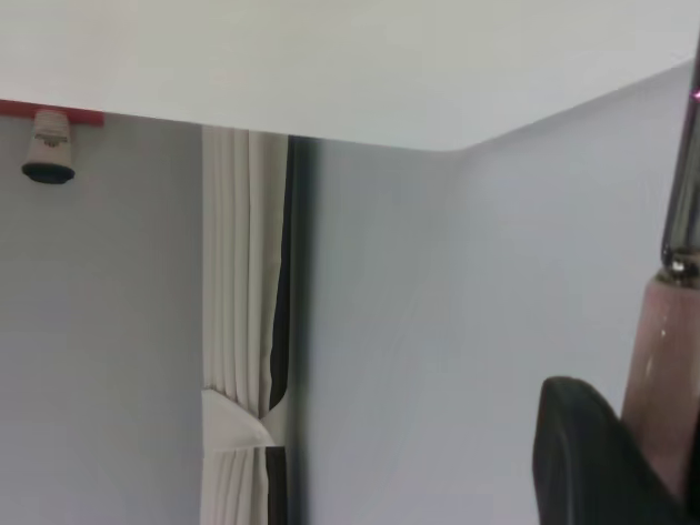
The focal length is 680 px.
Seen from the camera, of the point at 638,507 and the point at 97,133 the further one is the point at 97,133.
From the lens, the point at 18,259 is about 114 cm away.
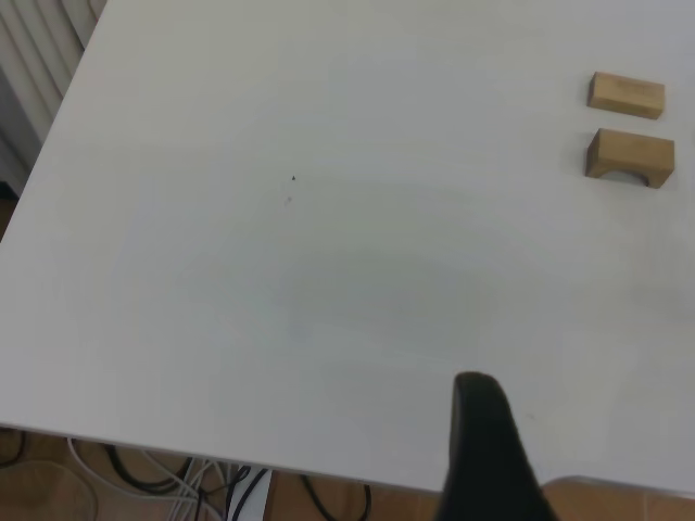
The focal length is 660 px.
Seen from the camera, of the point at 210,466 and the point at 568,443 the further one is the point at 210,466.
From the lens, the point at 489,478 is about 9 cm away.
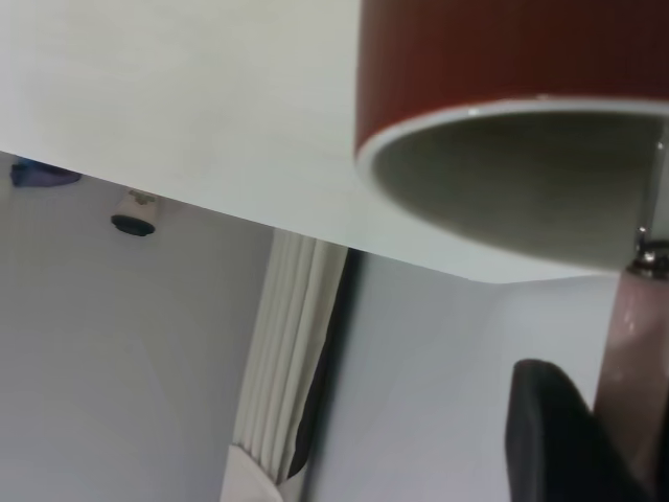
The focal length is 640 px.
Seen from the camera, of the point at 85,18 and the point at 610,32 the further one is the point at 85,18.
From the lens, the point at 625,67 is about 8 cm away.
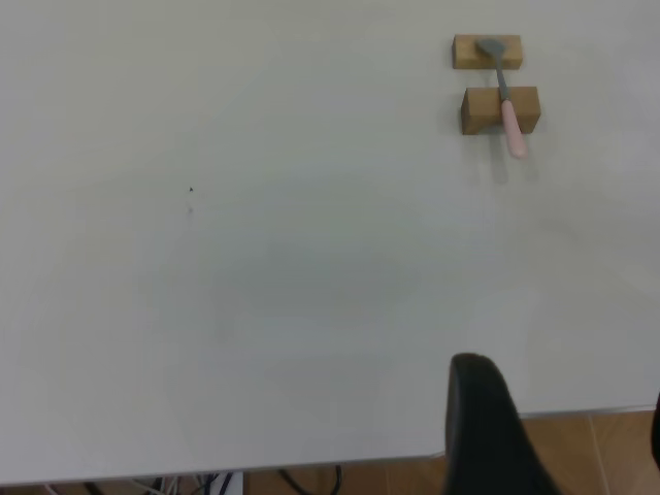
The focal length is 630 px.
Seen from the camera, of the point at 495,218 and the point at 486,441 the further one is the point at 495,218.
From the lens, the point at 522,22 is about 62 cm away.
